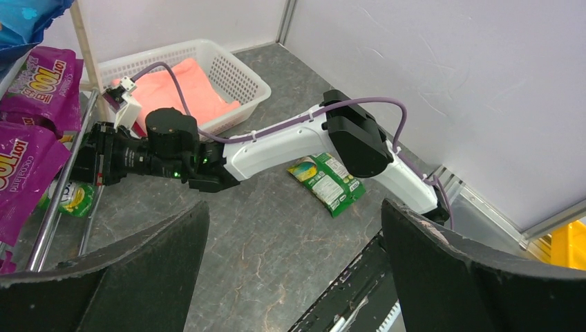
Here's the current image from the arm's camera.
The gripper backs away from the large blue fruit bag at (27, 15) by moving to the right.
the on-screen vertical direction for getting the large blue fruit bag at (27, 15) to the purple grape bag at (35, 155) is down
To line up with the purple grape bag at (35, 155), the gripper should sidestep left.
